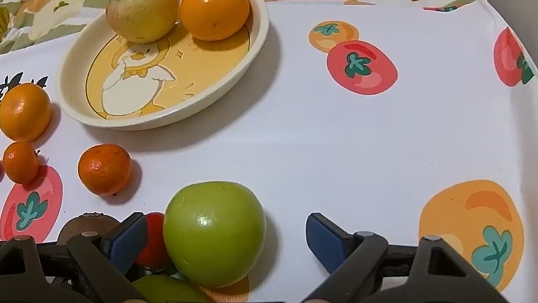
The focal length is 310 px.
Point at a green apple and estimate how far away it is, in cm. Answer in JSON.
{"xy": [214, 230], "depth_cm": 13.9}
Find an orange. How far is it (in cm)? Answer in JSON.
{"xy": [216, 5], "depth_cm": 23.8}
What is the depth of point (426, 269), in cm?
6.6
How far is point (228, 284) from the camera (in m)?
0.147
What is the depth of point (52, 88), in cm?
30.7
